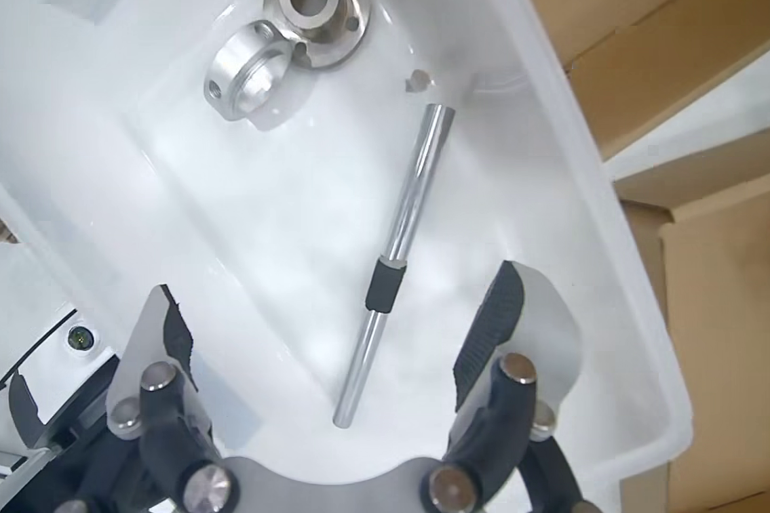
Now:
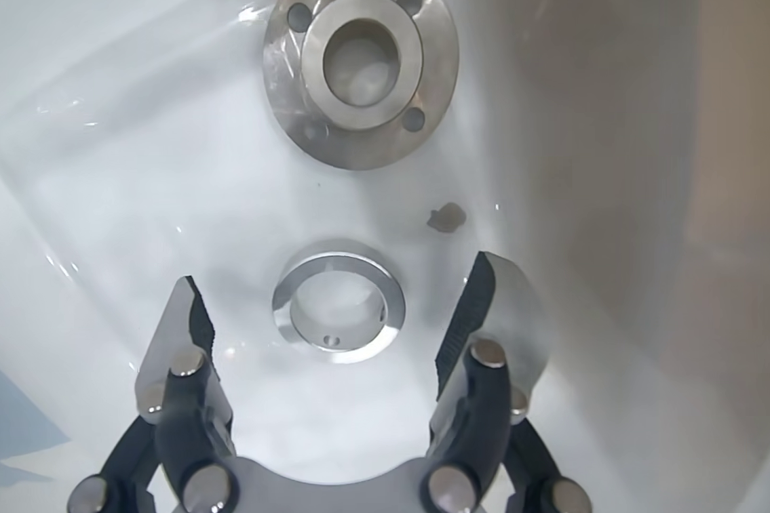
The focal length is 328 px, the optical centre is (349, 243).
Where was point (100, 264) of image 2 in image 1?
[218, 183]
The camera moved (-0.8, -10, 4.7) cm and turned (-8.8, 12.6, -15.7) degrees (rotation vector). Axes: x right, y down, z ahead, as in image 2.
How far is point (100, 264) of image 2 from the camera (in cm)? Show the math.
Match in image 1: (218, 183)
Lens distortion: too large to triangulate
Depth by eye ~ 12.4 cm
